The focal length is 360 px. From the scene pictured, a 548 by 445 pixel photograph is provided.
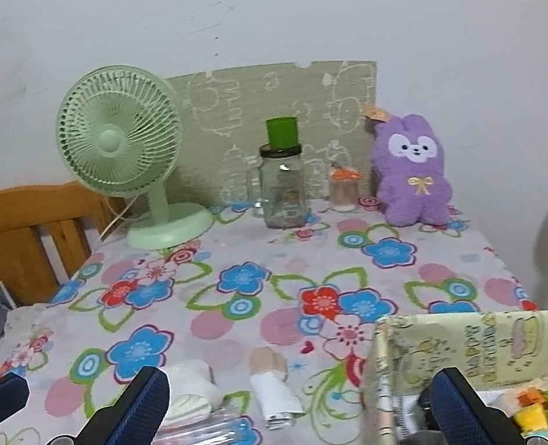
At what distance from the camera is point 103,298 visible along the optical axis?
48.1 centimetres

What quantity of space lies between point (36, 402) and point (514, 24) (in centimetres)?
101.9

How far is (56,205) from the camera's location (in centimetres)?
75.4

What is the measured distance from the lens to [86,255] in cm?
81.7

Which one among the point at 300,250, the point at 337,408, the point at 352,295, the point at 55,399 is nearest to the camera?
the point at 337,408

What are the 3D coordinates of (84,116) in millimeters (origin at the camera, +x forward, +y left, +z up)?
(473, 287, 170)

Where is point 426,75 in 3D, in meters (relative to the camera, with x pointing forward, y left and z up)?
(0.620, -0.291, 0.301)

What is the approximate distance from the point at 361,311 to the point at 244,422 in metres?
0.193

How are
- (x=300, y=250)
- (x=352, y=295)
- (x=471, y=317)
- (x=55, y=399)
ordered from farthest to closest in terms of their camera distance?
1. (x=300, y=250)
2. (x=352, y=295)
3. (x=55, y=399)
4. (x=471, y=317)

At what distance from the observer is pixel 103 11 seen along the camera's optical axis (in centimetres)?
59.9

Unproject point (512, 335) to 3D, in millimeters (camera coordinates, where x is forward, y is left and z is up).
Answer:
(225, -189, -83)

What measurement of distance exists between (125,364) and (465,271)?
1.512 ft

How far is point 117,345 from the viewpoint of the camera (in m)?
0.385

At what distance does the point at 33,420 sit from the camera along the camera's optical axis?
27.7 cm

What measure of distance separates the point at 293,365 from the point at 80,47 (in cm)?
75.7

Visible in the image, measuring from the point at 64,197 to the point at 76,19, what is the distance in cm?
41.6

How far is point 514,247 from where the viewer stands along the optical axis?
747 millimetres

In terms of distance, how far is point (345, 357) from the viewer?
1.102ft

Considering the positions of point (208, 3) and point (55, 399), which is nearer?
point (55, 399)

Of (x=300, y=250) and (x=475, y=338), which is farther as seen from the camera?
(x=300, y=250)

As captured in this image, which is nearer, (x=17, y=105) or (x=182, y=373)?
(x=182, y=373)

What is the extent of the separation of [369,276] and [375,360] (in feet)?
0.844

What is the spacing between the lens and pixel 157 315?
432 millimetres
